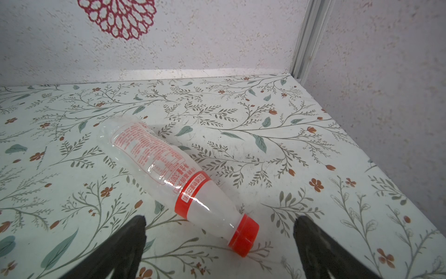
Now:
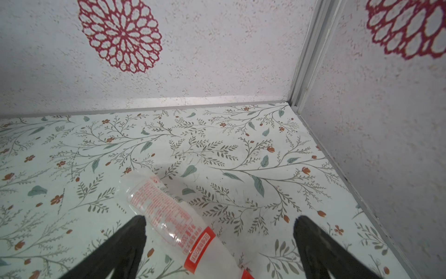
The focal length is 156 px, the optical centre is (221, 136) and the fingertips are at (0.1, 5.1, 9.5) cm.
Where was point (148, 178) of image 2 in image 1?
[135, 122]
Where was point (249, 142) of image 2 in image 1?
[250, 106]
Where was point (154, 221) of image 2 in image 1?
[141, 160]
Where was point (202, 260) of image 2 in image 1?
[196, 200]
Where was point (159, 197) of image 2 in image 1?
[148, 139]
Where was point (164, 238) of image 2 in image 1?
[151, 177]
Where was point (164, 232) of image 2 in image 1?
[152, 170]
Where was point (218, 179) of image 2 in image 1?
[216, 138]
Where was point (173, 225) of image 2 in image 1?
[162, 163]
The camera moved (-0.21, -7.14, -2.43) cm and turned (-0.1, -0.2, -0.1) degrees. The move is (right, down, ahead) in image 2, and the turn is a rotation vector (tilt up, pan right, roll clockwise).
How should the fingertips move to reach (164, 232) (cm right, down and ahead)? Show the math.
Match in image 1: (152, 170)
Lens distortion: small, but non-square pixels can throw off triangulation
Depth by eye ≈ 18.2 cm
Right of the camera ≈ -6.6 cm
Down from the camera ≈ 10.4 cm
From the fingertips = (right, down, depth) − fingertips = (-6.6, 10.4, 18.2) − (0.1, 5.1, 9.5) = (-6.7, 5.3, 8.7) cm
Between the fingers? no
